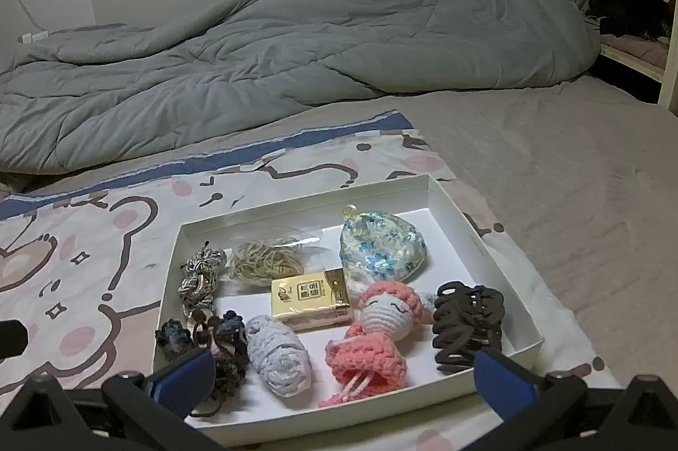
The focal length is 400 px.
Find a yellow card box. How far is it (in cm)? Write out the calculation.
Position in the image: (310, 299)
Endpoints: (271, 308), (347, 294)
Apparent size = sqrt((347 - 271)^2 + (308 - 294)^2) = 77 px
Real size ≈ 7.3 cm
Distance = focal length * real size / apparent size = 400 * 7.3 / 77 = 37.9 cm
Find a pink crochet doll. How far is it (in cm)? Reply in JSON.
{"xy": [367, 363], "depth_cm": 30.1}
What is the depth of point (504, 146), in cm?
66.1
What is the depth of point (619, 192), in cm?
53.4
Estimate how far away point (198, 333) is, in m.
0.32
